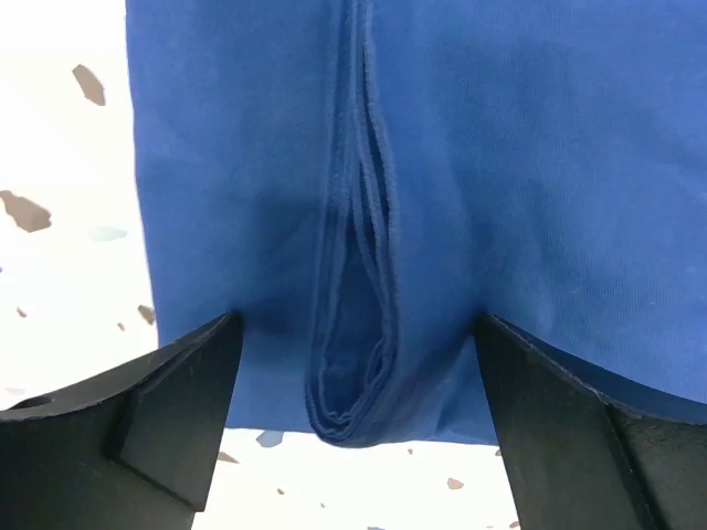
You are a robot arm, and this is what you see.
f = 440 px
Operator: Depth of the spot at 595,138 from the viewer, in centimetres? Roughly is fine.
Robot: ~14cm.
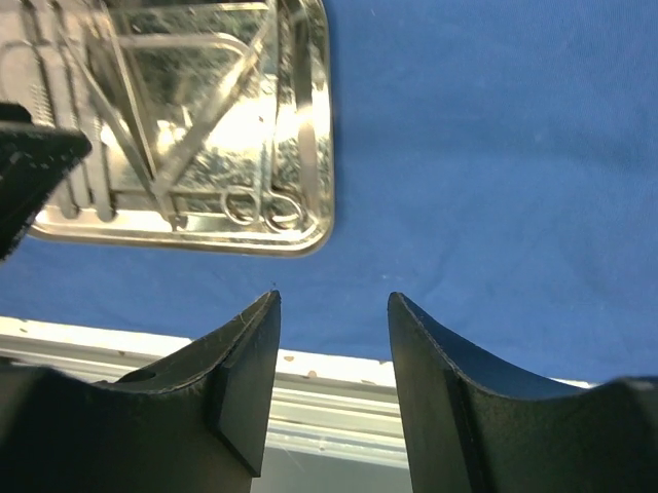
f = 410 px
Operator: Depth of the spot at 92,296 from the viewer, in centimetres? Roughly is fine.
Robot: ~34cm.
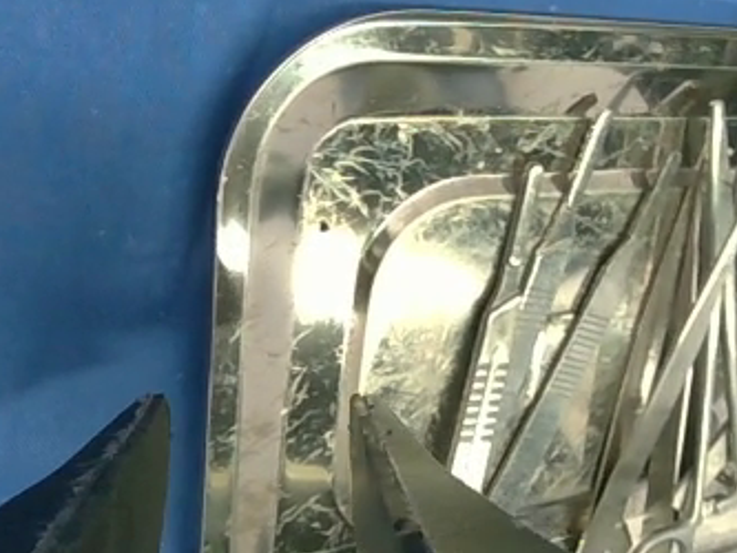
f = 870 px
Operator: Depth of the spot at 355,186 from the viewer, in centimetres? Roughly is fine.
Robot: ~17cm.
